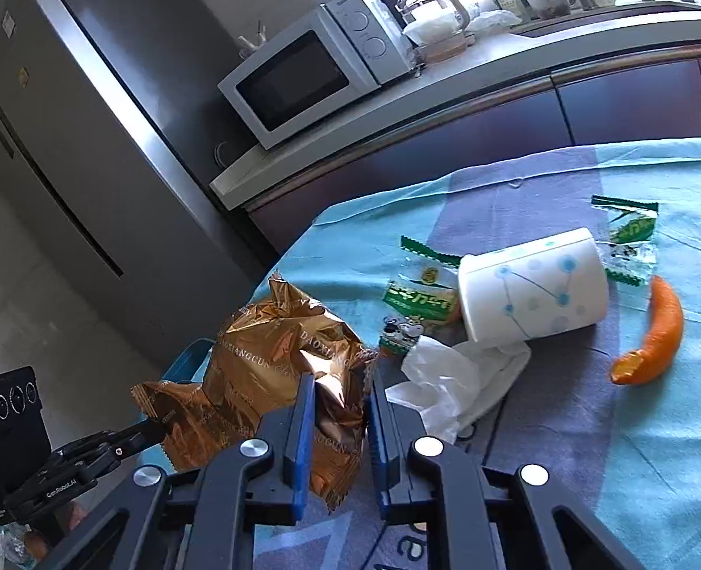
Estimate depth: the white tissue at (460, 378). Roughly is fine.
Approx. 7 in.

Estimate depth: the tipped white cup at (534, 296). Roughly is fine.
Approx. 6 in.

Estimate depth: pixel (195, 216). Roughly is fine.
Approx. 29 in.

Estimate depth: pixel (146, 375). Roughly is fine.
Approx. 53 in.

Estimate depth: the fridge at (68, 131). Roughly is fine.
Approx. 24 in.

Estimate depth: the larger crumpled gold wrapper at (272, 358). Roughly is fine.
Approx. 5 in.

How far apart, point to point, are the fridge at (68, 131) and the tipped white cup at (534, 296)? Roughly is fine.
Approx. 40 in.

